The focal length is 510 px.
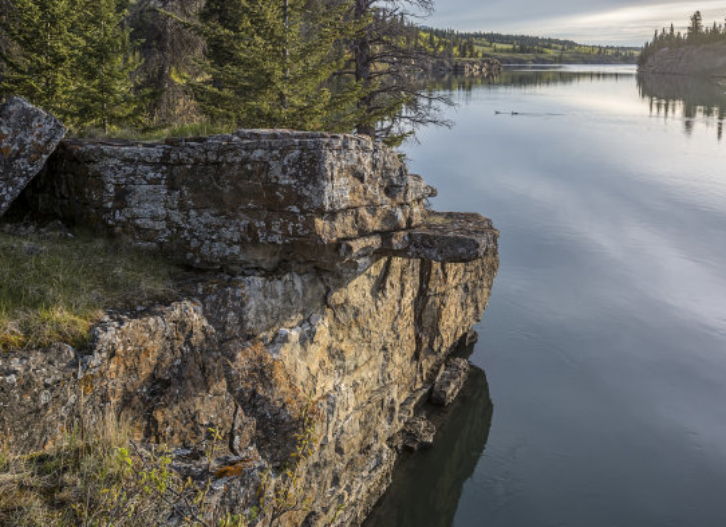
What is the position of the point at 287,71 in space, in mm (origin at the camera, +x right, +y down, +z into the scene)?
(-2023, -5117, 13341)

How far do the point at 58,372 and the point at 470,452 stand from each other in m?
10.4

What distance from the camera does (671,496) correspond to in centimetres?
1129

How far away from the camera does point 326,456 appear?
8864 millimetres

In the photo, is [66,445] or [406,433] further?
[406,433]

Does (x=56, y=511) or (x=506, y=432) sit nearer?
(x=56, y=511)

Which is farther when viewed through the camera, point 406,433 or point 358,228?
point 406,433

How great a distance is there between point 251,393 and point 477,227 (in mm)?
5750

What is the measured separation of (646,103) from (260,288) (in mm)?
89347

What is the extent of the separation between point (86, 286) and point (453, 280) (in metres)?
9.16

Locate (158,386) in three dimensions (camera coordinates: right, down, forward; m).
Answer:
(-2.45, 1.47, 6.05)

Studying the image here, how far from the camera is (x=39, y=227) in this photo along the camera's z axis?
27.2 ft

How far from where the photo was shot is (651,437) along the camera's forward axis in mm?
13171

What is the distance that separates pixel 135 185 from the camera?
8132 mm

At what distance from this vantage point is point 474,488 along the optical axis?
1188cm

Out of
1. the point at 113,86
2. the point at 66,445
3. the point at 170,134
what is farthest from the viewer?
the point at 113,86

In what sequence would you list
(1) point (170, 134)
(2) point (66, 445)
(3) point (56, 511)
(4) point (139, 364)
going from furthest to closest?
(1) point (170, 134), (4) point (139, 364), (2) point (66, 445), (3) point (56, 511)

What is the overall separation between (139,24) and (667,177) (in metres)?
38.1

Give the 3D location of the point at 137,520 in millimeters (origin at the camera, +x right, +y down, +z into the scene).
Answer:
(-1698, 1931, 3822)

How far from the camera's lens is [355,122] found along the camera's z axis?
15.2m

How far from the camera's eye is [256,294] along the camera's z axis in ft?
26.6

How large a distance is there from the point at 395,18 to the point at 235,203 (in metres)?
11.2

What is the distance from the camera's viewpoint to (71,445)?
474cm
